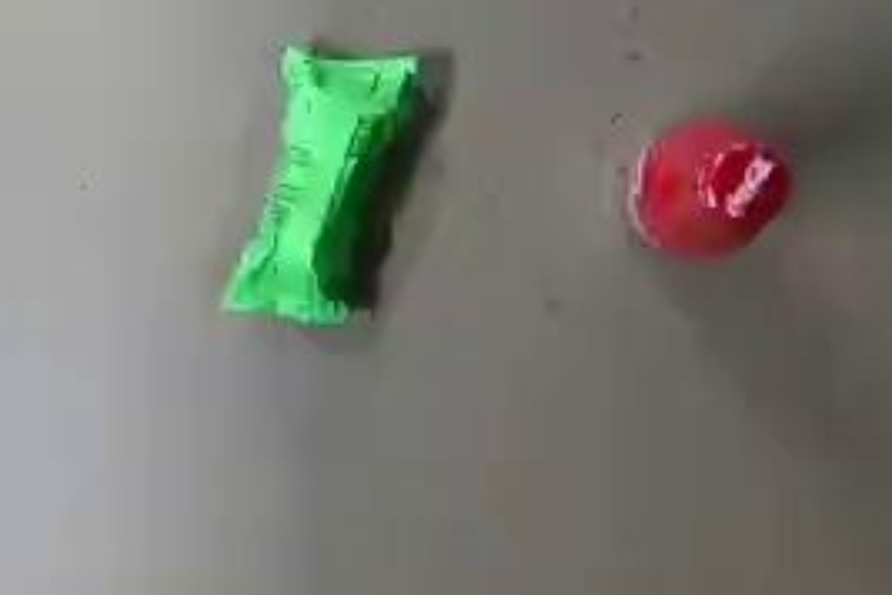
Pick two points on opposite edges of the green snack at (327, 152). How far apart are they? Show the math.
True span ≈ 11.6 cm
Opposite edges: (288, 317), (351, 57)
Span in pixels = √((351 - 288)² + (317 - 57)²) = 268 px
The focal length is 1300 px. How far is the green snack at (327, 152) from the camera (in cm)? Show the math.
Depth = focal length · true span / span in pixels = 1300 · 11.6 / 268 = 56.3 cm
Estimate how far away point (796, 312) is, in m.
0.587
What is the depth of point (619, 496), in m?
0.606
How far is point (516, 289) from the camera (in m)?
0.595
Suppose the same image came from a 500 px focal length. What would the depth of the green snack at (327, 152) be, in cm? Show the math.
Depth = focal length · true span / span in pixels = 500 · 11.6 / 268 = 21.6 cm
